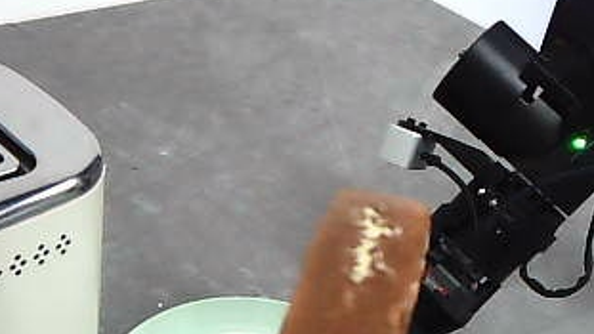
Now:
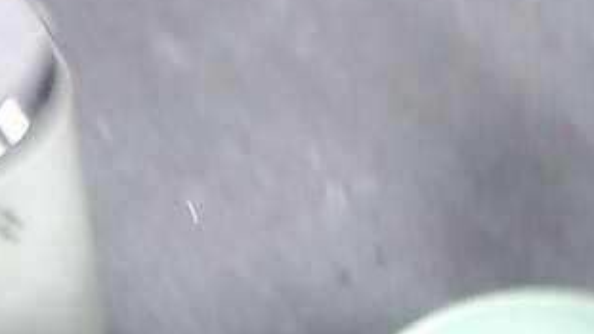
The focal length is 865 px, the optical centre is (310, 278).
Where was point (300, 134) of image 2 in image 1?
[237, 262]
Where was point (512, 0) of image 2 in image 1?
[393, 190]
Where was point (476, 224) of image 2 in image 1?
hidden
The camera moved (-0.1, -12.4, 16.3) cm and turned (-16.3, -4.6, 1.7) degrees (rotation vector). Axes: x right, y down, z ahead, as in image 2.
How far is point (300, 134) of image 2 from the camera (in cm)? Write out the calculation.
Same point in image 1: (237, 262)
Lens distortion: small
Corrected for the turn = (237, 262) rotated by (16.3, 4.6, -1.7) degrees = (301, 9)
Disparity in y = 9 − 134 = -125 px
Pixels from centre = 9 − 278 = -269 px
Depth = (focal length × move down − pixels from centre × move ahead) / disparity = (865 × (-12.4) − (-269) × 16.3) / (-125) = (-10726 − (-4384.7)) / (-125) = -6341.3 / (-125) = 50.7 cm
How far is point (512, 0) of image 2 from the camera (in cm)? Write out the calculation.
Same point in image 1: (393, 190)
Lens distortion: small
Corrected for the turn = (393, 190) rotated by (16.3, 4.6, -1.7) degrees = (466, -80)
Disparity in y = -80 − 0 = -80 px
Pixels from centre = -80 − 278 = -358 px
Depth = (focal length × move down − pixels from centre × move ahead) / disparity = (865 × (-12.4) − (-358) × 16.3) / (-80) = (-10726 − (-5835.4)) / (-80) = -4890.6 / (-80) = 61.1 cm
